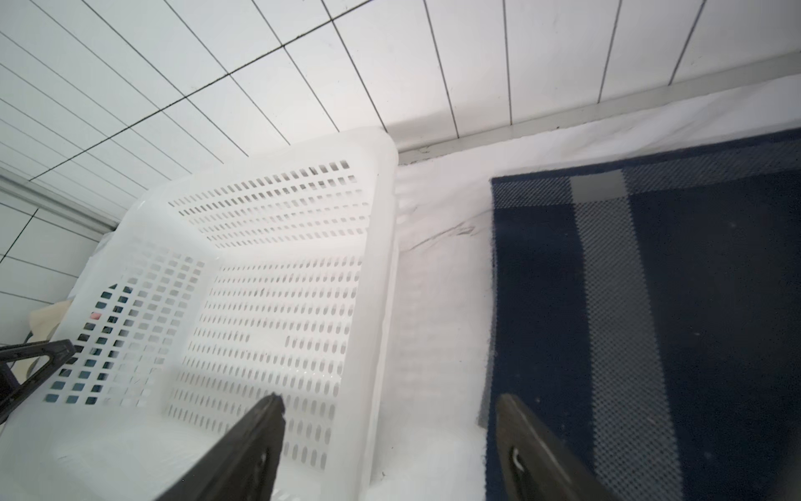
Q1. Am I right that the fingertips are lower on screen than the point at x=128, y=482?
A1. no

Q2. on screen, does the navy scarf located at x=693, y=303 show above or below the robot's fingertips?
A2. above

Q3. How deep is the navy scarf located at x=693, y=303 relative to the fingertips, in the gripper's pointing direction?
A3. 6.5 cm

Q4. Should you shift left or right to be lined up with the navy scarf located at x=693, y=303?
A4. right

